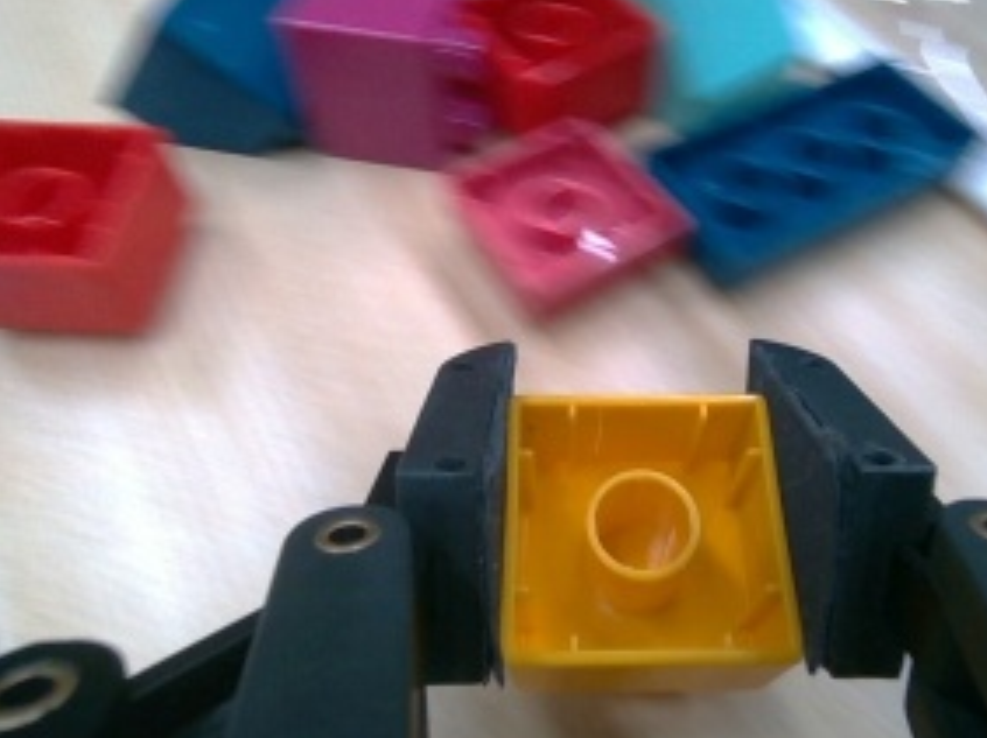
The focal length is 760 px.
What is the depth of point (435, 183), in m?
0.158
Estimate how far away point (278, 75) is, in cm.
15.0
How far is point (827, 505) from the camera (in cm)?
7.3
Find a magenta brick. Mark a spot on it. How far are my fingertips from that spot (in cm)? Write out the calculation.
Where the fingertips would meet: pixel (629, 394), depth ≈ 11.2 cm
Magenta brick: pixel (386, 64), depth ≈ 13.8 cm
Ahead = object depth - fingertip depth = 13.8 - 11.2 = 2.6 cm
Right of the fingertips ≈ -4.2 cm
Down from the fingertips ≈ -5.9 cm
Total distance = √(ahead² + right² + down²) = √(2.6² + (-4.2)² + (-5.9)²) = 7.7 cm
